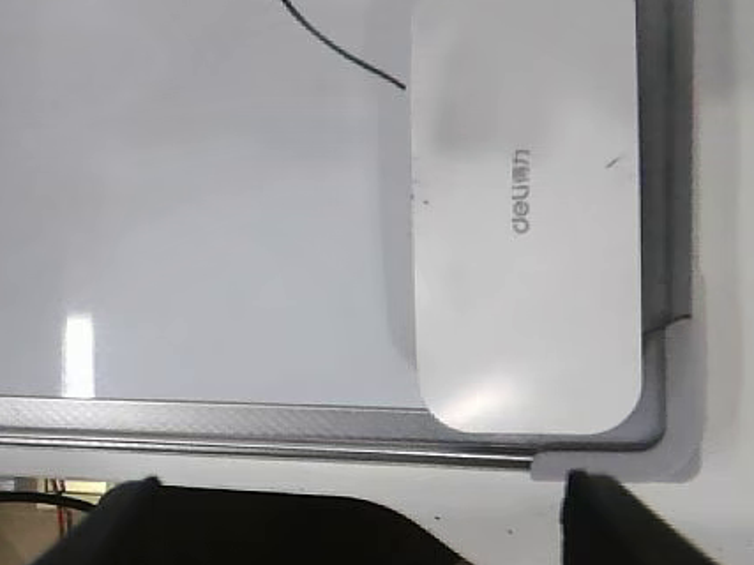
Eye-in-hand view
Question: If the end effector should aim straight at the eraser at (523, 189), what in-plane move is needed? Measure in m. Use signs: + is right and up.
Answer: [0.047, 0.016]

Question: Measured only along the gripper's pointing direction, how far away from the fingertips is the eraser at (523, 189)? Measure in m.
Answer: 0.132

